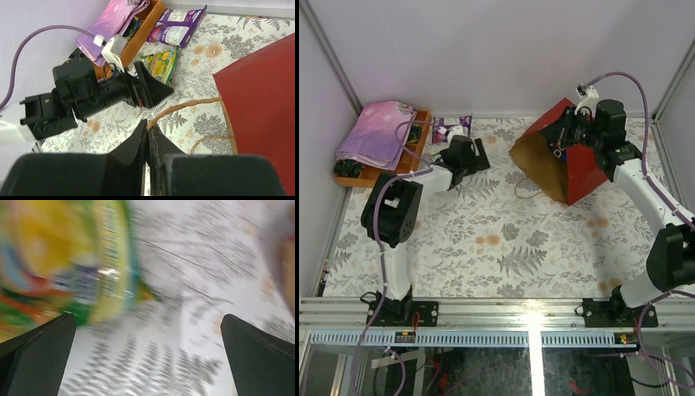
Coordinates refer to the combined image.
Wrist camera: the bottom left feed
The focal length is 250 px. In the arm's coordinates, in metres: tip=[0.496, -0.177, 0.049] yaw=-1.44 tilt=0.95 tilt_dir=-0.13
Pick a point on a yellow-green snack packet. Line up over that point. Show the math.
Yellow-green snack packet: at (45, 229)
Spot straight below the gripper: (130, 314)
Gap right in the image ≈ -0.059 m
Gap up in the image ≈ 0.052 m
Image right, in the arm's axes = (cos(yaw), sin(yaw)) = (cos(-1.44), sin(-1.44)) = (0.130, -0.991)
Image up, in the arm's axes = (-sin(yaw), cos(yaw)) = (0.991, 0.130)
Move = gap right × image right + gap up × image up = -0.059 × (0.130, -0.991) + 0.052 × (0.991, 0.130) = (0.044, 0.065) m
New position = tip + move = (0.496, -0.177) + (0.044, 0.065) = (0.540, -0.112) m
Length of the move = √(0.044² + 0.065²) = 0.078 m
Already lined up (within 0.02 m)? 0.078 ≥ 0.02, so no
